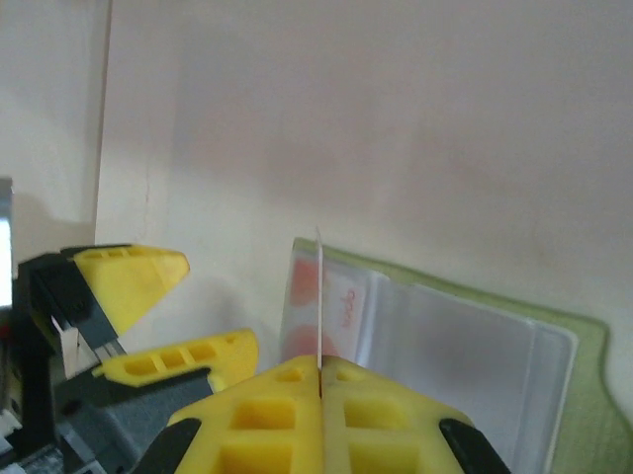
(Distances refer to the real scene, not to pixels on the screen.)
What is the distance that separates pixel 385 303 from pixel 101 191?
1.723 feet

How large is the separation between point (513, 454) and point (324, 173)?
15.5 cm

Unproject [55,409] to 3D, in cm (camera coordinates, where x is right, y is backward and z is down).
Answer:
(-8.3, -12.3, 5.5)

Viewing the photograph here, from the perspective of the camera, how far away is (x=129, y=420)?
12.6 cm

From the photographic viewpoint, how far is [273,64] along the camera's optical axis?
255 millimetres

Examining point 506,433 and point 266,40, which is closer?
point 506,433

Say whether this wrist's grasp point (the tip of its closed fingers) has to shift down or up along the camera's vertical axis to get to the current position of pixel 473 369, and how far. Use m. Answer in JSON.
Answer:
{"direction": "down", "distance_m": 0.019}

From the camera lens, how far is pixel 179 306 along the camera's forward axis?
1.178 ft

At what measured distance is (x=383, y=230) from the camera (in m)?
0.19

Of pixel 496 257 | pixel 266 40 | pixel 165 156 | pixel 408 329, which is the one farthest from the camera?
pixel 165 156

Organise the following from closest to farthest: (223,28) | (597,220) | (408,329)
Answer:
1. (597,220)
2. (408,329)
3. (223,28)

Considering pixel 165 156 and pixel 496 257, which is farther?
pixel 165 156

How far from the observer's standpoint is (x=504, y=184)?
0.481 feet

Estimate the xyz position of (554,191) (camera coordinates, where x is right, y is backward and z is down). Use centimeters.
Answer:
(8.3, -13.4, -1.6)

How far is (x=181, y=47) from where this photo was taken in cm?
36.0

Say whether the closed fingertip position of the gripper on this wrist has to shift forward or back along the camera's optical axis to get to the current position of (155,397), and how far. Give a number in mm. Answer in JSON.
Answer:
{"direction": "forward", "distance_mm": 36}

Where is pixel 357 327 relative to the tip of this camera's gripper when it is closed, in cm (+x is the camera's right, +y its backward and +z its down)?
(1.9, -9.0, 0.9)

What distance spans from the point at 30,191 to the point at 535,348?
25.93 inches

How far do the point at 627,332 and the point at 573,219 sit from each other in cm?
3.8

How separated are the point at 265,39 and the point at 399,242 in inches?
6.87

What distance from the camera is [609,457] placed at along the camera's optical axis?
121mm

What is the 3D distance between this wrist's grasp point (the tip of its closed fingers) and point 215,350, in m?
0.08

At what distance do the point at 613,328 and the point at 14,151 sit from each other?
2.228ft

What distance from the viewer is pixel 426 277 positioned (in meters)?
0.17

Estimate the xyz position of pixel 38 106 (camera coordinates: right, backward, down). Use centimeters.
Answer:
(-39.2, -54.5, -18.6)

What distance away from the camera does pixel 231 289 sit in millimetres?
291

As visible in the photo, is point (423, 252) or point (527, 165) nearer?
point (527, 165)
